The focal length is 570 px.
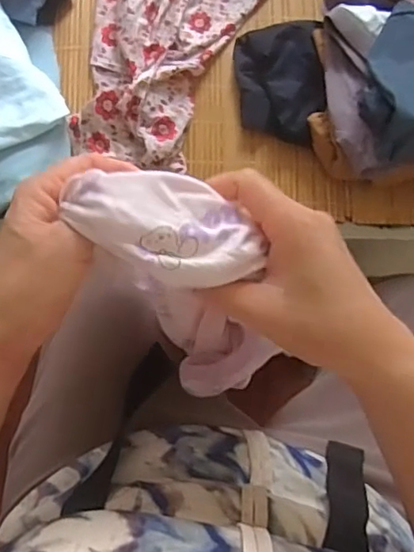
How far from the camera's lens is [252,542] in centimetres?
31.7

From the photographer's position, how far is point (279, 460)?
446mm

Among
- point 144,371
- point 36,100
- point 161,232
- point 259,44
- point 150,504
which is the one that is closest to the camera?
point 161,232

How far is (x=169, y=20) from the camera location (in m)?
0.695

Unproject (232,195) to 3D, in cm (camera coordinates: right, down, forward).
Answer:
(1.4, -4.7, 32.7)

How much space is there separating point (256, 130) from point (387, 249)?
376 millimetres

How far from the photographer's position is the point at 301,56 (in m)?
0.699

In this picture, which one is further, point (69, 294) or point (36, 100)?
point (36, 100)

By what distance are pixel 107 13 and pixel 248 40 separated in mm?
181

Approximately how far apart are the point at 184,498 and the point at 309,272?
175 mm

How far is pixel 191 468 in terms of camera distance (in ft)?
1.440

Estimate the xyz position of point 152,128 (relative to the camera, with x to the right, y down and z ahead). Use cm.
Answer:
(-6.5, -17.6, 66.7)

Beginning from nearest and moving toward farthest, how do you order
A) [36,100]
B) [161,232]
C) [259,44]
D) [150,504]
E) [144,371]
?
1. [161,232]
2. [150,504]
3. [144,371]
4. [36,100]
5. [259,44]

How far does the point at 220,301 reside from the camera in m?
0.332

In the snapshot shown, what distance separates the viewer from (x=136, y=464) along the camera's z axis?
436 millimetres

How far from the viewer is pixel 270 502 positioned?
1.261 feet

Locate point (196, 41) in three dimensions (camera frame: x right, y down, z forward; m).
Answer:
(-0.013, -0.295, 0.695)

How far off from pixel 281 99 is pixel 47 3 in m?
0.313

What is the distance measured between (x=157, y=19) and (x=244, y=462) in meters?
0.527

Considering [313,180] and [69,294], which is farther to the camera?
[313,180]

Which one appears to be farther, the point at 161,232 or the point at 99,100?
the point at 99,100

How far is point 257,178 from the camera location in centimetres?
32.0

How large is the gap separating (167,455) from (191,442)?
2.0 cm
